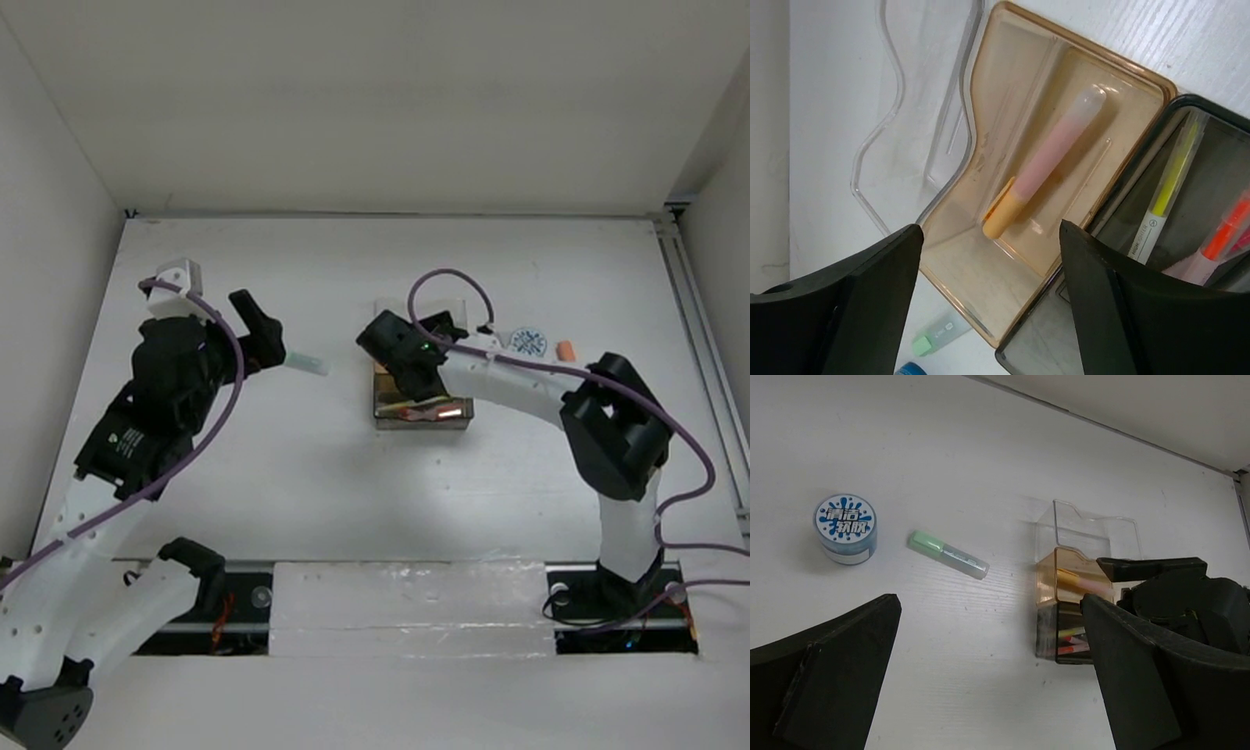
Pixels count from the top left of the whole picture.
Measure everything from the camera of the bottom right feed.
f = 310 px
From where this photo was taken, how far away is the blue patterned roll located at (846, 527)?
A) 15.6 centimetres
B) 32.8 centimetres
B
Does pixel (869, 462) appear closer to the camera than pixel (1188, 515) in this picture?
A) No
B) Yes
B
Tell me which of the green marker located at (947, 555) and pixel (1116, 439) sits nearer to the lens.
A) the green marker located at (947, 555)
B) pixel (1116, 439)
A
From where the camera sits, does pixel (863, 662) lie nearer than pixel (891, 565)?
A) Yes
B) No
A
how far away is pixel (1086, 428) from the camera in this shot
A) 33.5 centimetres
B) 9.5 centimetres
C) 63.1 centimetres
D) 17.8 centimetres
C
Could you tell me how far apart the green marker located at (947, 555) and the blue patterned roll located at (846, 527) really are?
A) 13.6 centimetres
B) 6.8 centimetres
A
